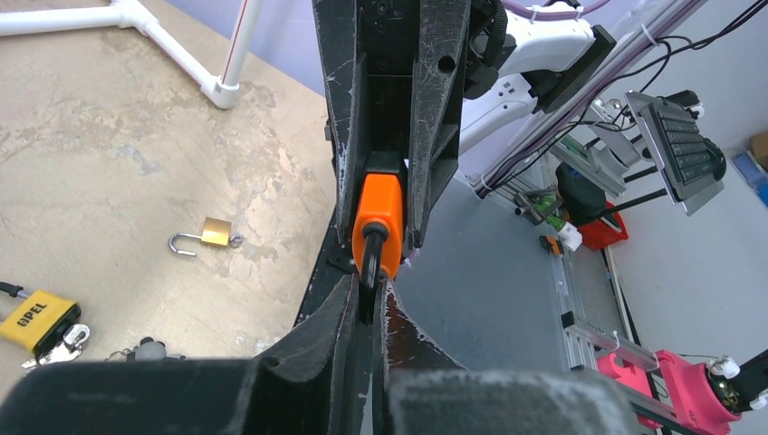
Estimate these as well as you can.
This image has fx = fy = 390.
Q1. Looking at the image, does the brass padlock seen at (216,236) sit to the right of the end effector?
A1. no

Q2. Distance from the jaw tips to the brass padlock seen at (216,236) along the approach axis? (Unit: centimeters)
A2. 22.9 cm

